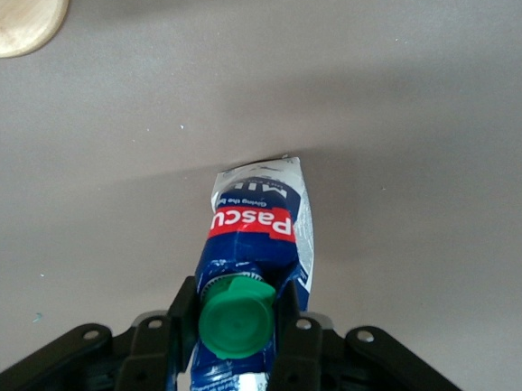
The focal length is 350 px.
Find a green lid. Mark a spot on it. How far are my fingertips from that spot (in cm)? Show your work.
Where the fingertips would meet: pixel (238, 310), depth ~ 16.4 cm
Green lid: pixel (236, 319), depth ~ 13.4 cm
Ahead = object depth - fingertip depth = 13.4 - 16.4 = -3.0 cm
Right of the fingertips ~ 0.1 cm
Down from the fingertips ~ -0.8 cm
Straight-line distance = sqrt(ahead**2 + right**2 + down**2) = sqrt((-3.0)**2 + 0.1**2 + (-0.8)**2) = 3.1 cm
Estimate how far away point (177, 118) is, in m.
0.307
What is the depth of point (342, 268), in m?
0.357
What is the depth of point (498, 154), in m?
0.328
